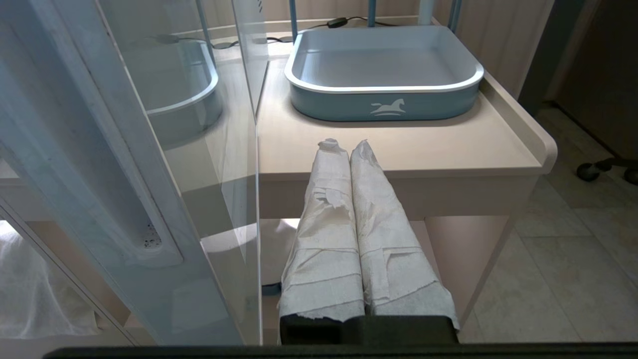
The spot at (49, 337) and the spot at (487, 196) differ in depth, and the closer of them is the spot at (487, 196).
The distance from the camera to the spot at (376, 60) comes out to 74.7 centimetres.
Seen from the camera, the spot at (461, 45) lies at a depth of 64.8 centimetres.
